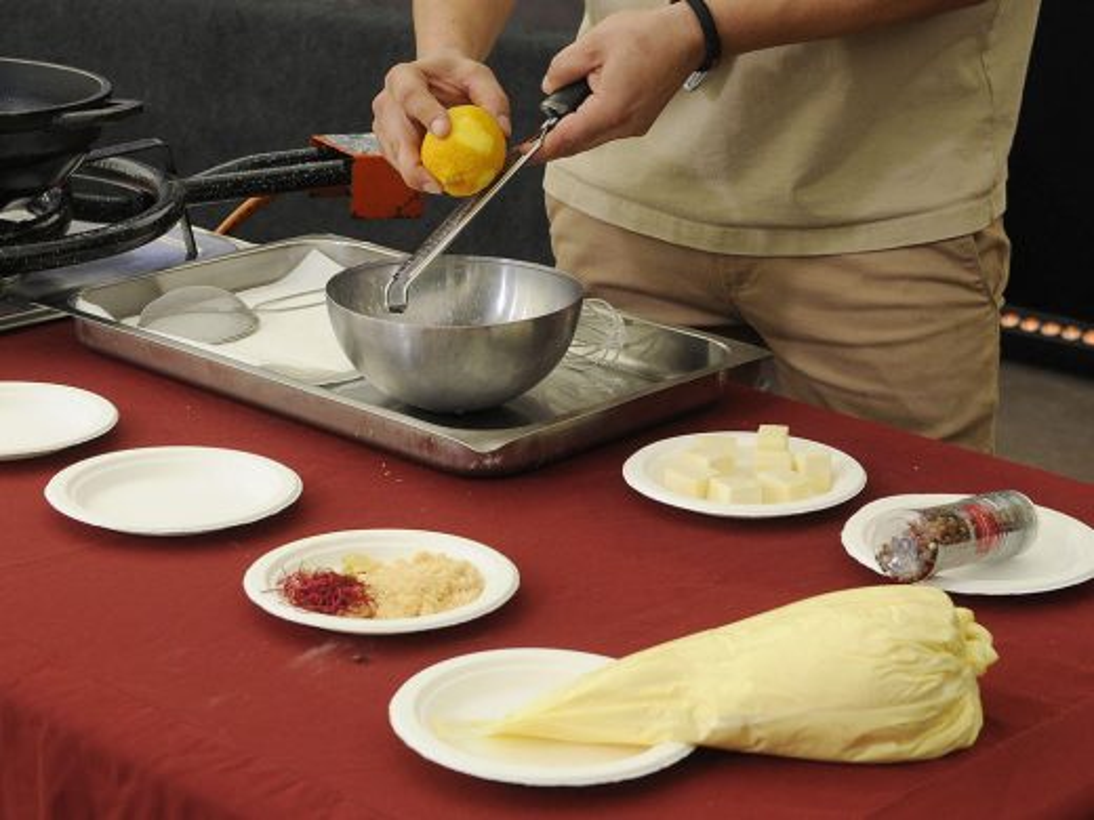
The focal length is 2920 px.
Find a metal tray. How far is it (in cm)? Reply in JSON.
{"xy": [398, 425], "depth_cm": 212.1}
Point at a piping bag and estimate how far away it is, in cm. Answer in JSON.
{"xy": [792, 684], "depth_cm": 173.4}
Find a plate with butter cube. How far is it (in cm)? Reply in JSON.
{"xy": [745, 474], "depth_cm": 208.3}
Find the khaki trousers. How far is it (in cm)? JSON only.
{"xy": [829, 316], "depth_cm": 253.8}
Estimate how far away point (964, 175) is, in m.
2.48
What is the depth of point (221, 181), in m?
2.62
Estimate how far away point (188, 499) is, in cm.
205.1
